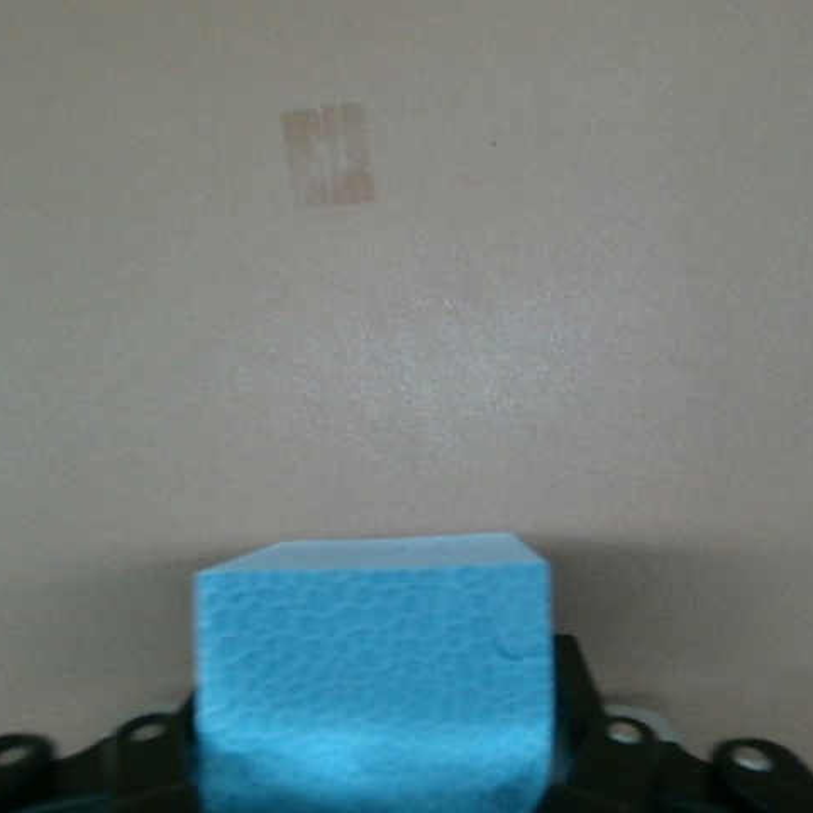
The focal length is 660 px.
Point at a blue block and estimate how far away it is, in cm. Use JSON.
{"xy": [376, 678], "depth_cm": 11.1}
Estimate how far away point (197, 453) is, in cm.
15.4
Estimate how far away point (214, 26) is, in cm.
16.2
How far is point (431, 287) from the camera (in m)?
0.16
